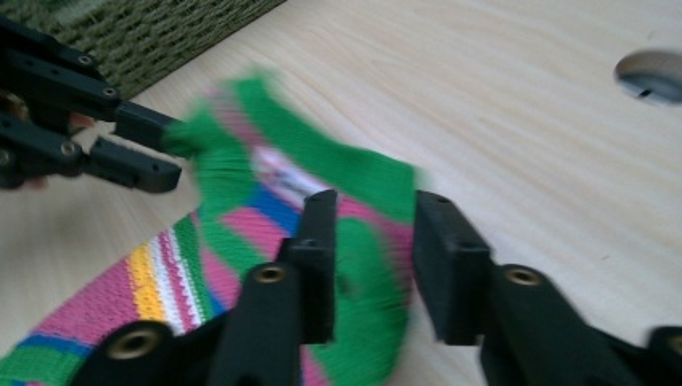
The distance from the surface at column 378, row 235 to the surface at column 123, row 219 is 185 mm.
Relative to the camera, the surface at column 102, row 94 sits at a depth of 184 mm.
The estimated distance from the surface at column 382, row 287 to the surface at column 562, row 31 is 229 mm.
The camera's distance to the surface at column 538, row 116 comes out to 216 mm.
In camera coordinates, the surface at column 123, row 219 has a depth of 245 mm.
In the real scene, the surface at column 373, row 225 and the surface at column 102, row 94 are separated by 160 mm, point to point.
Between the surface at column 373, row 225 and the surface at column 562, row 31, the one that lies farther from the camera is the surface at column 562, row 31.
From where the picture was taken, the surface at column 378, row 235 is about 180 mm away.
